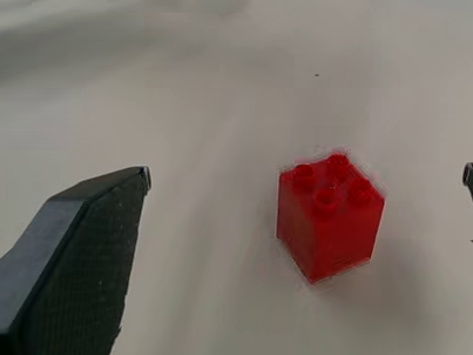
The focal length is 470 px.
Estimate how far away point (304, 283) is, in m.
0.186
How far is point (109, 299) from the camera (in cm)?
7.8
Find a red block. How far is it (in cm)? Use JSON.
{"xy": [330, 203], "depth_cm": 16.8}
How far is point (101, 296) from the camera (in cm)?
7.5
